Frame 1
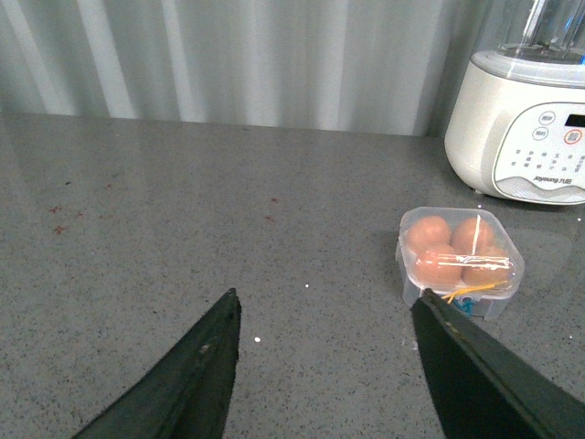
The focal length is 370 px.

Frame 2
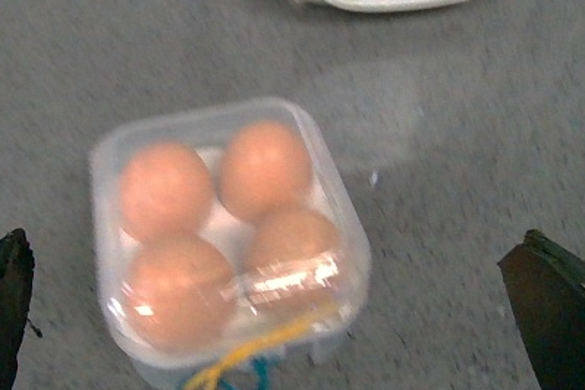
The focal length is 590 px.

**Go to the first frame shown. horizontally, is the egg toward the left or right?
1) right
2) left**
1

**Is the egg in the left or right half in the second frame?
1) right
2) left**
2

